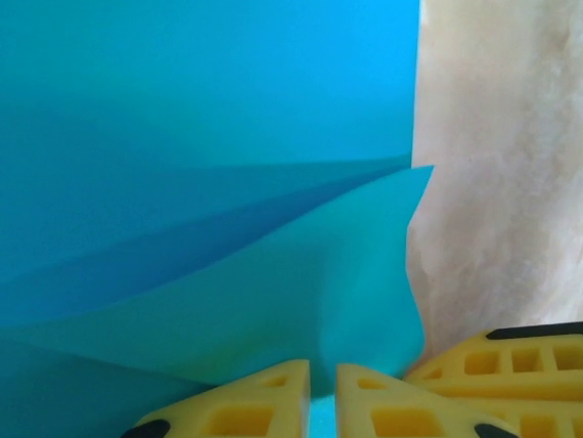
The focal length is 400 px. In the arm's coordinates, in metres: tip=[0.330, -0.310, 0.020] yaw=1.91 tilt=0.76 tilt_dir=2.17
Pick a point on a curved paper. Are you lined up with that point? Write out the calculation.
Curved paper: pixel (317, 292)
Where the gripper would land if lowered straight down: (318, 376)
Gap right in the picture ≈ -0.001 m
Gap up in the picture ≈ 0.022 m
Picture right, in the arm's axes = (cos(yaw), sin(yaw)) = (cos(1.91), sin(1.91)) = (-0.333, 0.943)
Picture up, in the arm's axes = (-sin(yaw), cos(yaw)) = (-0.943, -0.333)
Move = gap right × picture right + gap up × picture up = -0.001 × (-0.333, 0.943) + 0.022 × (-0.943, -0.333) = (-0.020, -0.008) m
New position = tip + move = (0.330, -0.310) + (-0.020, -0.008) = (0.310, -0.318) m
Length of the move = √((-0.020)² + (-0.008)²) = 0.022 m
Lined up (within 0.02 m)? 0.022 ≥ 0.02, so no
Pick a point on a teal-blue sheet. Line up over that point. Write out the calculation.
Teal-blue sheet: pixel (210, 188)
Where the gripper would land if lowered straight down: (318, 376)
Gap right in the picture ≈ -0.024 m
Gap up in the picture ≈ 0.047 m
Picture right, in the arm's axes = (cos(yaw), sin(yaw)) = (cos(1.91), sin(1.91)) = (-0.333, 0.943)
Picture up, in the arm's axes = (-sin(yaw), cos(yaw)) = (-0.943, -0.333)
Move = gap right × picture right + gap up × picture up = -0.024 × (-0.333, 0.943) + 0.047 × (-0.943, -0.333) = (-0.036, -0.038) m
New position = tip + move = (0.330, -0.310) + (-0.036, -0.038) = (0.294, -0.348) m
Length of the move = √((-0.036)² + (-0.038)²) = 0.052 m
Lined up already (within 0.02 m)? 0.052 ≥ 0.02, so no
